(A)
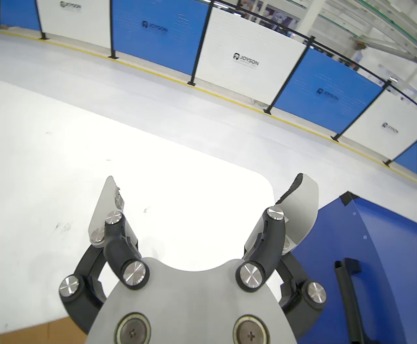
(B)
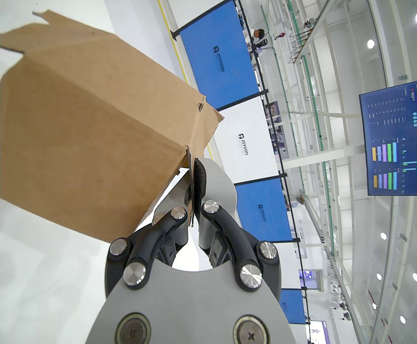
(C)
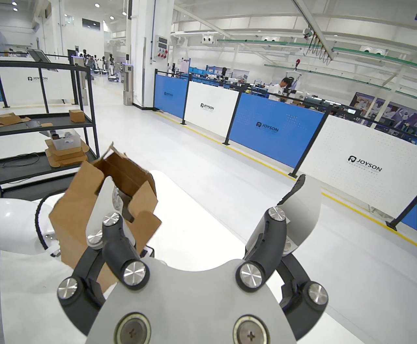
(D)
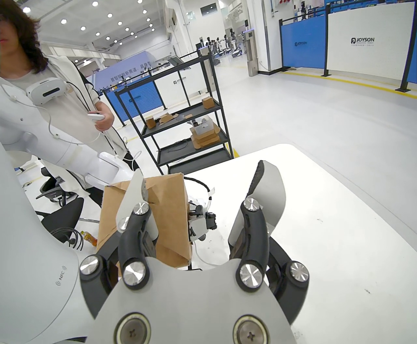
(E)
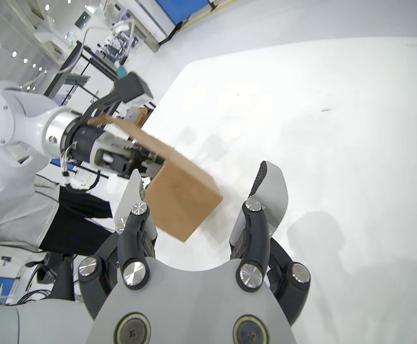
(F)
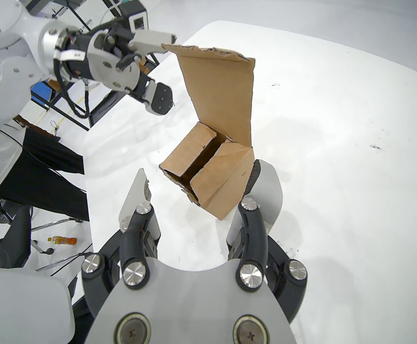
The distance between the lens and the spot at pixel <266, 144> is 0.23 m.
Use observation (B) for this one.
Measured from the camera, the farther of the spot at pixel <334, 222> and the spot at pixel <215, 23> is the spot at pixel <334, 222>.
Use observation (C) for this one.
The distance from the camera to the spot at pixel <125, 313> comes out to 0.05 m.
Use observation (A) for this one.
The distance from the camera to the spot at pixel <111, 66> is 2.43 m.
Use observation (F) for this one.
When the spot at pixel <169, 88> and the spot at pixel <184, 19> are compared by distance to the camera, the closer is the spot at pixel <169, 88>.
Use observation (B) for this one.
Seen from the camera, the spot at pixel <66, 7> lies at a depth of 0.28 m.
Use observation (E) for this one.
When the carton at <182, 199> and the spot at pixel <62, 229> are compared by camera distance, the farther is the spot at pixel <62, 229>.
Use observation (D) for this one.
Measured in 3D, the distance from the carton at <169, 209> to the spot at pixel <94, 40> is 6.67 m.
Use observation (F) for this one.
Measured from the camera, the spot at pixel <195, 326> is 0.05 m away.
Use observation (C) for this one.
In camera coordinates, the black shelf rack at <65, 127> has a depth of 1.13 m.
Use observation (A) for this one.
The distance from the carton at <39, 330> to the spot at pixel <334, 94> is 3.64 m.
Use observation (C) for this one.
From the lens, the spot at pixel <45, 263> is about 0.38 m away.
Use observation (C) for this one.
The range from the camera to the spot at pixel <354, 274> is 1.22 m.
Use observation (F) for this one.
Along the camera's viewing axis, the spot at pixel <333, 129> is 0.19 m out.
